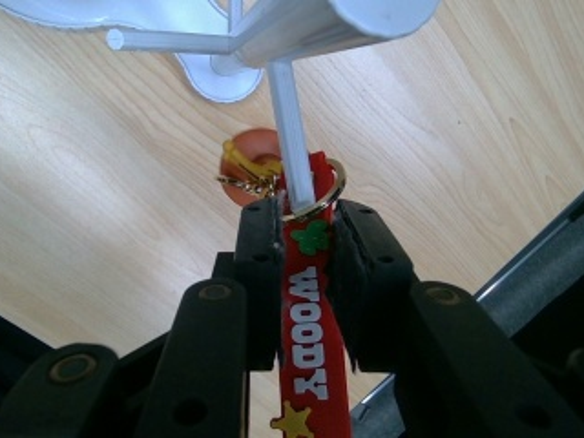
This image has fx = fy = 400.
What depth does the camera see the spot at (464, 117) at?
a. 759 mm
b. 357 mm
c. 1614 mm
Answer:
b
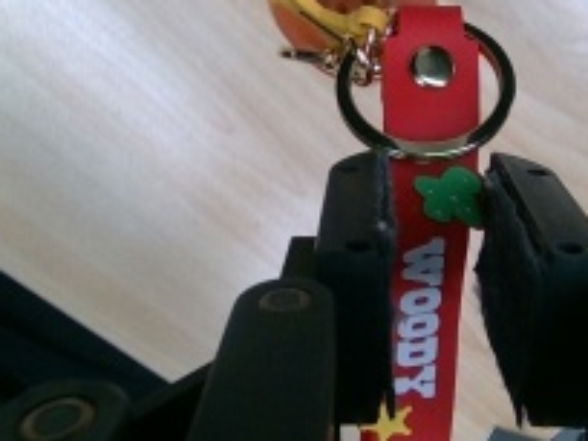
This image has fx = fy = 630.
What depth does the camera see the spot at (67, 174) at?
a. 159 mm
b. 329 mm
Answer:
b
